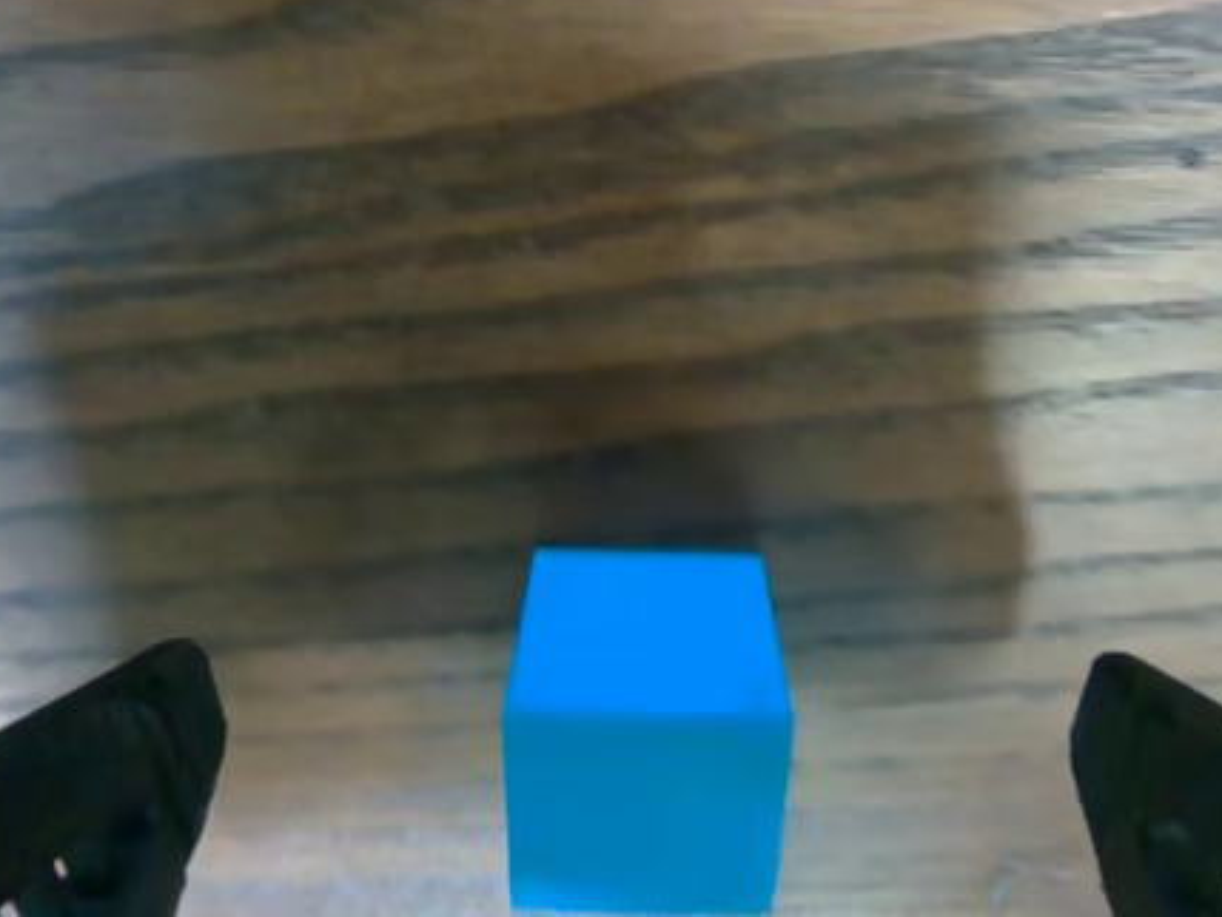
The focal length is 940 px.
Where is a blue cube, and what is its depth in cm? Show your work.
Location: (648, 727)
Edges: (502, 728), (792, 732)
Span in the image = √((792 - 502)² + (732 - 728)²) = 290 px
Real span ≈ 2.6 cm
Depth = focal length × real span / span in the image = 940 × 2.6 / 290 = 8.4 cm
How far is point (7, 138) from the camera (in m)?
0.087
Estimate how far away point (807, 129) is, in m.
0.087
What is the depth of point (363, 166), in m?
0.088
